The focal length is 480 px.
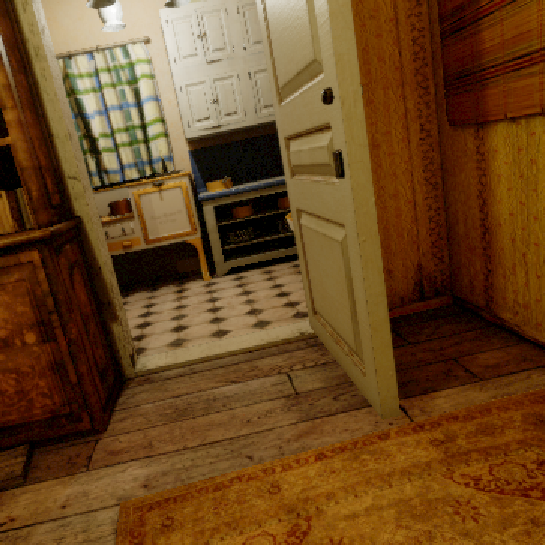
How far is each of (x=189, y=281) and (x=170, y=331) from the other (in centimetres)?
145

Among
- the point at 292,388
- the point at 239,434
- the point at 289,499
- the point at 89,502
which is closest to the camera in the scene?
the point at 289,499

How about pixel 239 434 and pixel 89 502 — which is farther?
pixel 239 434

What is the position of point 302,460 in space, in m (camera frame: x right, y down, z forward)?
(0.10, 0.67, 1.70)

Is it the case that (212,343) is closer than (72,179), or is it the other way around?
(72,179)

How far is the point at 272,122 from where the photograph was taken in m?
4.83

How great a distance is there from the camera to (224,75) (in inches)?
177

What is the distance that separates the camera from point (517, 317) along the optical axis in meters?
2.40

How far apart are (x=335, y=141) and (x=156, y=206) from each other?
10.0 feet

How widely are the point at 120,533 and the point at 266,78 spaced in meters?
4.08

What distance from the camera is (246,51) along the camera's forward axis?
14.7 ft

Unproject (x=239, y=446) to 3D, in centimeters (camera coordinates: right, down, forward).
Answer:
(-14, 69, 187)

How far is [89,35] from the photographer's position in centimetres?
464

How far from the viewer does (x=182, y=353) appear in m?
2.85

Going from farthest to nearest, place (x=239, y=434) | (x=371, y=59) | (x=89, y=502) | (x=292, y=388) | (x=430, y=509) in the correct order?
(x=371, y=59)
(x=292, y=388)
(x=239, y=434)
(x=89, y=502)
(x=430, y=509)

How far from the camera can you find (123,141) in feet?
15.9

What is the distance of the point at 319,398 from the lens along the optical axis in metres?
2.14

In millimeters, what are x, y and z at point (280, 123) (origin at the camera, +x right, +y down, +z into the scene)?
(24, -769, 2550)

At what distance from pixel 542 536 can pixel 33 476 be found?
179 centimetres

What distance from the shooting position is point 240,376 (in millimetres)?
2486

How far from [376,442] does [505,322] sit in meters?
1.14

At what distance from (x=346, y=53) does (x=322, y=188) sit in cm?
57

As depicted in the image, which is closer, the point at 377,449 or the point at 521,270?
the point at 377,449
